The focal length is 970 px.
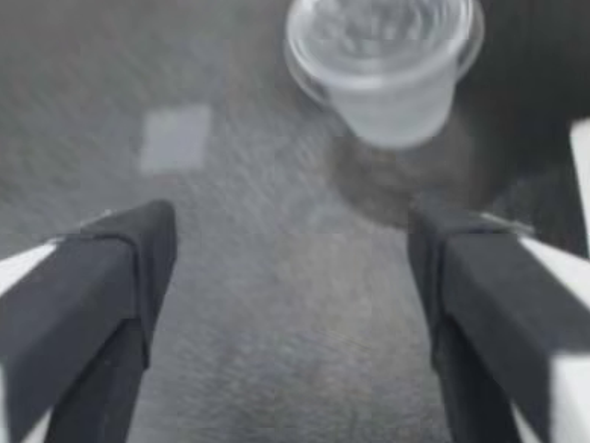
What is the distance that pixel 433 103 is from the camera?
0.23 metres

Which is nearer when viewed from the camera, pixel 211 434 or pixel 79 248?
pixel 79 248

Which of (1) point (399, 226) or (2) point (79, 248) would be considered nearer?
(2) point (79, 248)

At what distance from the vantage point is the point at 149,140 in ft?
0.87

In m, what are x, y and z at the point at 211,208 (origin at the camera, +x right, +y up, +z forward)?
(-0.021, 0.003, 0.248)

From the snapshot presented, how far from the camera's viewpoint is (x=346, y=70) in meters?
0.22

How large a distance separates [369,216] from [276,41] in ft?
0.23

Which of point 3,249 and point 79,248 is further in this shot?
point 3,249

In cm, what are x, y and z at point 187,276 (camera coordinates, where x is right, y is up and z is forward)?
(-2.6, -1.4, 23.7)

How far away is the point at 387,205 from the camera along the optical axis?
0.24 meters

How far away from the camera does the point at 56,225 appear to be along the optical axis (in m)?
0.26

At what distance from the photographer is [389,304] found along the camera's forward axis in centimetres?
22.1

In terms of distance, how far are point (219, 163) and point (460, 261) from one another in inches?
6.52

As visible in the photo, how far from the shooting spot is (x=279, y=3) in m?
0.29

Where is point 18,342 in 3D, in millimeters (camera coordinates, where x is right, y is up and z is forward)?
(-21, -9, 73)

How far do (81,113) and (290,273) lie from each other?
8.8cm

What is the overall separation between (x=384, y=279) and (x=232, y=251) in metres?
0.04

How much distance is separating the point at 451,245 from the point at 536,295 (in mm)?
19

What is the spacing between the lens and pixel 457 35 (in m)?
0.21

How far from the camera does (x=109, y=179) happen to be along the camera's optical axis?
0.856ft

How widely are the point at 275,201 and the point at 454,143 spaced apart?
0.155 ft
